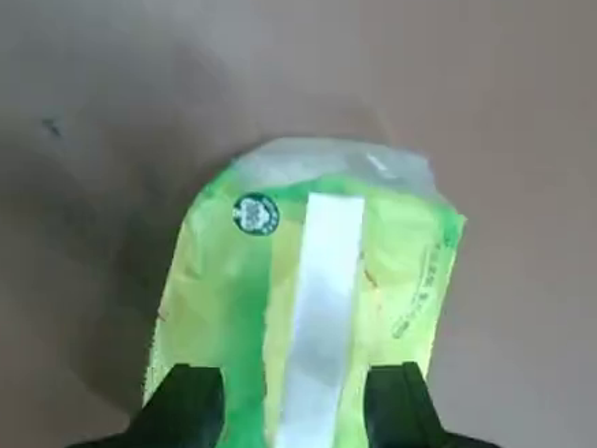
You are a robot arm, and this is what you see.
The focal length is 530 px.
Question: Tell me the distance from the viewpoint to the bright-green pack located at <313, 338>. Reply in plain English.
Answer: About 15.4 centimetres from the camera.

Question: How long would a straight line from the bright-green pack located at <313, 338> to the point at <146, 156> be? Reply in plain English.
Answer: Approximately 9.7 centimetres.

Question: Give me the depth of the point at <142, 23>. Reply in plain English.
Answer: Looks like 19.0 centimetres.

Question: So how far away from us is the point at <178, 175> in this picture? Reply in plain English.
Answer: Estimated at 20.6 centimetres.

